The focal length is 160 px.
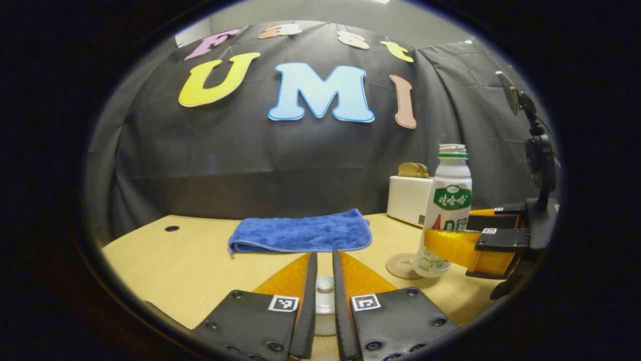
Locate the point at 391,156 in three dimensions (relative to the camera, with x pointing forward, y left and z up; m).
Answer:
(0.641, -0.286, 0.134)

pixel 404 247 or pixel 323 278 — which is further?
pixel 404 247

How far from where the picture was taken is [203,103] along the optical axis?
430 mm

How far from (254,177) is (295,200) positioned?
179 mm

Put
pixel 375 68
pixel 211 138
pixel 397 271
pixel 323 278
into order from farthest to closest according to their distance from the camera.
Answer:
pixel 375 68, pixel 211 138, pixel 397 271, pixel 323 278

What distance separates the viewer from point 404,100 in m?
0.605

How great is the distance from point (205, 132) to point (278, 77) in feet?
1.270

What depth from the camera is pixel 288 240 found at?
36.7 centimetres

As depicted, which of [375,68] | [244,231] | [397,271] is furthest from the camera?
[375,68]

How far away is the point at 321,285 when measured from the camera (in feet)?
0.286

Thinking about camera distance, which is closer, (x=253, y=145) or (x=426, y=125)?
(x=253, y=145)

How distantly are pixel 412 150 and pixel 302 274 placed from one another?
0.743 meters

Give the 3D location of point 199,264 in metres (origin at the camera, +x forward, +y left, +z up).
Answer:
(0.222, 0.265, -0.192)

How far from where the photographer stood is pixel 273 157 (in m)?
0.550

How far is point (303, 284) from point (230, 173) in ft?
1.829

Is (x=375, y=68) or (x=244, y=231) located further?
(x=375, y=68)

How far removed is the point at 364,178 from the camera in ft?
2.087

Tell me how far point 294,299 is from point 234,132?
611 mm

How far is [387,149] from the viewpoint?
0.632 metres

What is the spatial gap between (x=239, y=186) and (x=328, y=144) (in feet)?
1.220

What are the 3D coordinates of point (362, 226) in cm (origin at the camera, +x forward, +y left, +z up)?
(44.1, -10.9, -13.5)

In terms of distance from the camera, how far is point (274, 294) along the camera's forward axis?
0.233 feet

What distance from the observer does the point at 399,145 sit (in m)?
0.641
